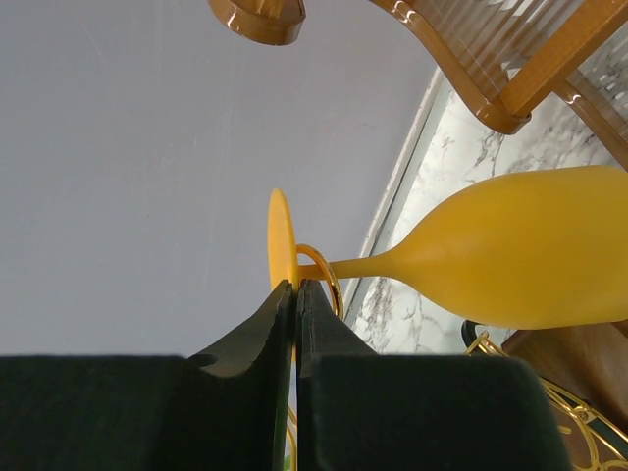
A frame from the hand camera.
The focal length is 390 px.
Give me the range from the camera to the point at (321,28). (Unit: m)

Approx. 0.372 m

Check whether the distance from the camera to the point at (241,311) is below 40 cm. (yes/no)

No

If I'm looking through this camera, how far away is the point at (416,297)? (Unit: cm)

Approx. 50.3 cm

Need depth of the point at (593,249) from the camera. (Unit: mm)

Approx. 156 mm

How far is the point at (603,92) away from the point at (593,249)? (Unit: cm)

Approx. 22.3 cm

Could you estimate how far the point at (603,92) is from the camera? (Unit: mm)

Approx. 302 mm

